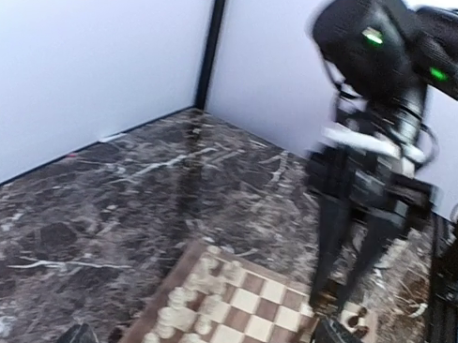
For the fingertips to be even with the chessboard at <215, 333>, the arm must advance 7 in.
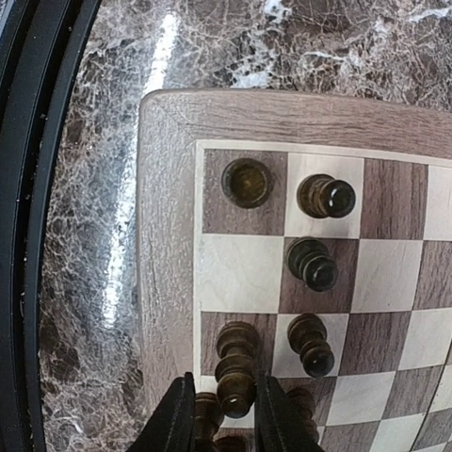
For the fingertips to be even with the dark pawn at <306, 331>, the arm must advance 1 in.
